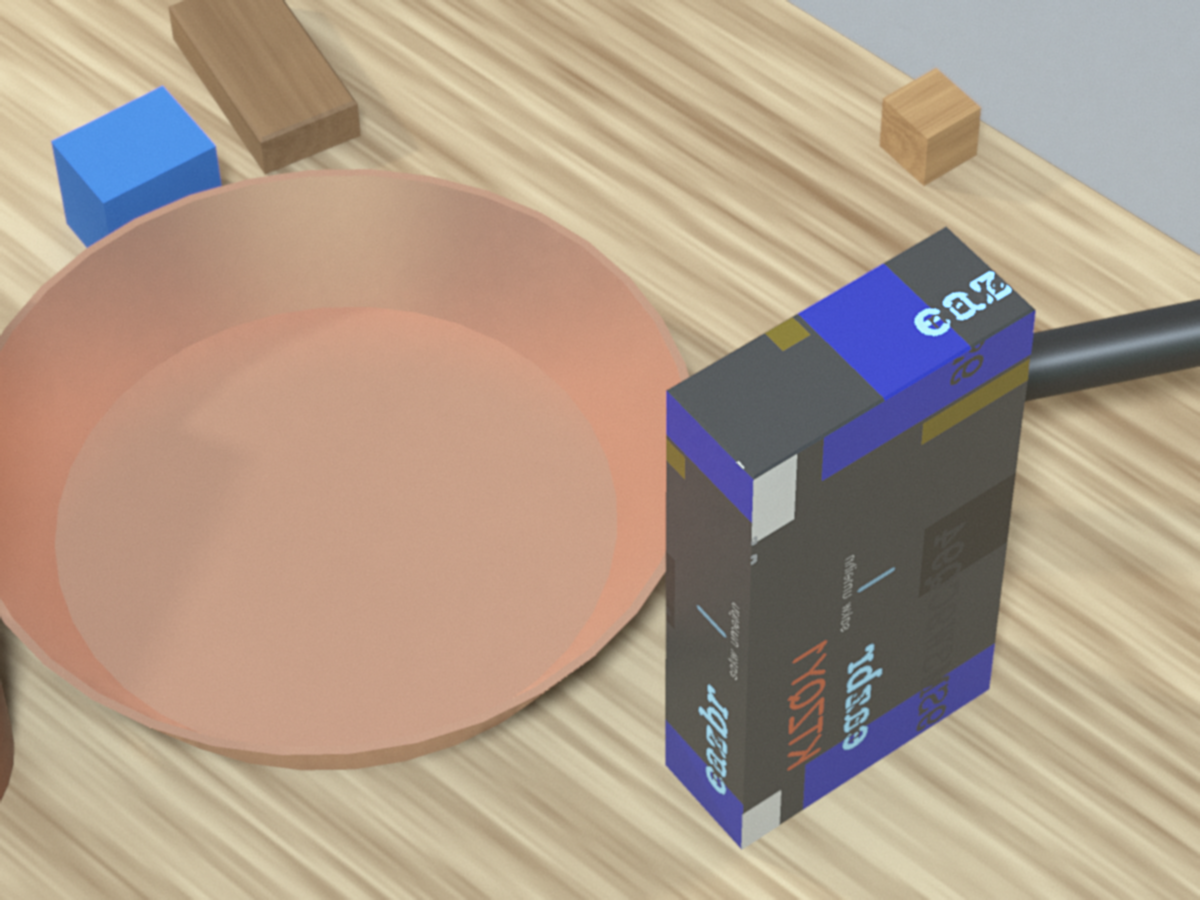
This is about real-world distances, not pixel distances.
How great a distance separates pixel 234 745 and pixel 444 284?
219 mm

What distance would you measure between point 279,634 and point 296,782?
0.181 ft

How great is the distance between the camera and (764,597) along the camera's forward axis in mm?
1062

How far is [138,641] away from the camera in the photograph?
121.0 cm

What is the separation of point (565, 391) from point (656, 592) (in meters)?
0.09

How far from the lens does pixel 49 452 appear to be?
1.25 m

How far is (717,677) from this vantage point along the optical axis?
3.634ft

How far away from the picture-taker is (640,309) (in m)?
1.24

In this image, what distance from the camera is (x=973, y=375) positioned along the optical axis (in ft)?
3.46

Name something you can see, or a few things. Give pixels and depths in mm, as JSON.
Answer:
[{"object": "pan", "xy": [357, 461], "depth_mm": 1254}]

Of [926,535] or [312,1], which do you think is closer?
[926,535]

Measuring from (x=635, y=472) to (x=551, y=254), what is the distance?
8.4 cm

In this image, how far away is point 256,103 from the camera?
1336mm

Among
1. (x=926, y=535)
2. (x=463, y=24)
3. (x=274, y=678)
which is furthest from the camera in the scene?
(x=463, y=24)

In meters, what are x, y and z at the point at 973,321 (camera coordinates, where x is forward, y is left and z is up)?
(1.047, -0.104, 0.036)

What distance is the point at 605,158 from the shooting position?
52.89 inches

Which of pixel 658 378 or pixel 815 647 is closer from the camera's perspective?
pixel 815 647

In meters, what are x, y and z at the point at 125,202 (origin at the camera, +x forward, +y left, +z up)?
(1.282, 0.162, 0.085)
